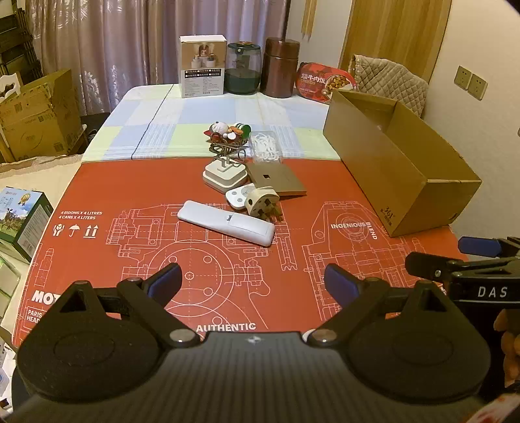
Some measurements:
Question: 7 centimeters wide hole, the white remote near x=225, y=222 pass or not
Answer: Yep.

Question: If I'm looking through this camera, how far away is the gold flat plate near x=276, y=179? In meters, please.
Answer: 0.422 meters.

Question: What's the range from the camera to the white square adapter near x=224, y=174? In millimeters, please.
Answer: 400 millimeters.

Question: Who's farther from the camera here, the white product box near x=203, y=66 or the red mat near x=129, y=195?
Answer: The white product box.

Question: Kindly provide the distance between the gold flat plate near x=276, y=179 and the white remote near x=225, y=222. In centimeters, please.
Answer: 13.1 centimeters.

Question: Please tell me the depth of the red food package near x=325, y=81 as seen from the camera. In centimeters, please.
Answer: 70.0 centimeters.

